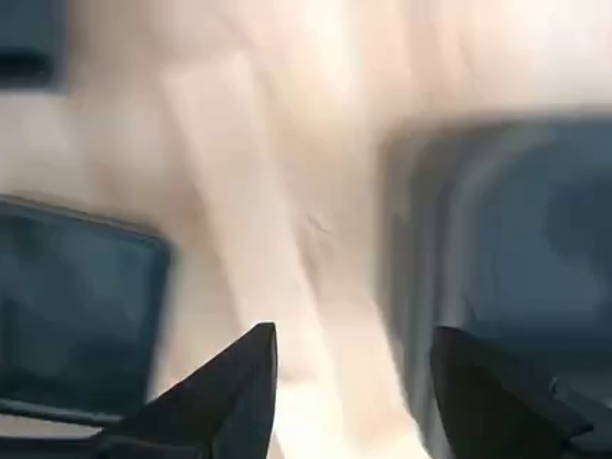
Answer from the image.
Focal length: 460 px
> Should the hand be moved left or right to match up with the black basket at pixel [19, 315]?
Left.
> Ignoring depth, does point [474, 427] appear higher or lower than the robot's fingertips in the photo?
Lower.
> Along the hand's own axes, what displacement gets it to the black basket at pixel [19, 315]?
Left: 0.177 m, down: 0.064 m, forward: 0.135 m.
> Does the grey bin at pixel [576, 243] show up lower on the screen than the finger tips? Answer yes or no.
No.
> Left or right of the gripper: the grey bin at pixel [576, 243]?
Right.
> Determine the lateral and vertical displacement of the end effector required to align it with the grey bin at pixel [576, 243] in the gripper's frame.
Right: 0.149 m, down: 0.033 m.
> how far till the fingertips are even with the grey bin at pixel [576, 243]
Approximately 0.170 m.
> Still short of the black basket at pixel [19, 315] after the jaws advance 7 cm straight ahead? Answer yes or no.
Yes.
